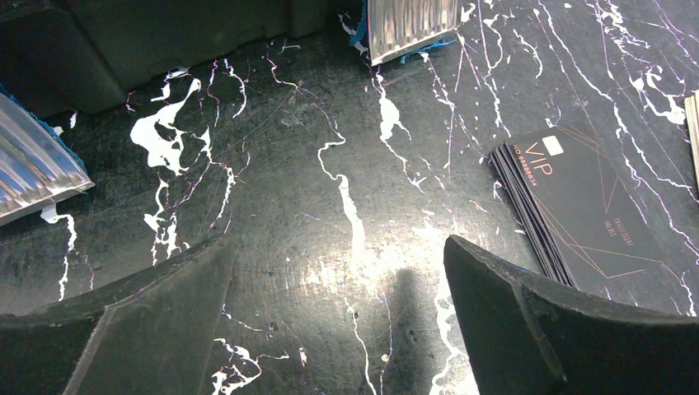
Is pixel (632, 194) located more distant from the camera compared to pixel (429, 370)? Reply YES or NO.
YES
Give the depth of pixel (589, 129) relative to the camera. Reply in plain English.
It's roughly 21.8 cm from the lens.
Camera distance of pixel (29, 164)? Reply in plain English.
Close to 14.5 cm.
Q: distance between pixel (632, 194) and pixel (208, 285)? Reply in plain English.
It comes to 23.2 cm.
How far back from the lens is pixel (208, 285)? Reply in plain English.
12.4 cm from the camera.
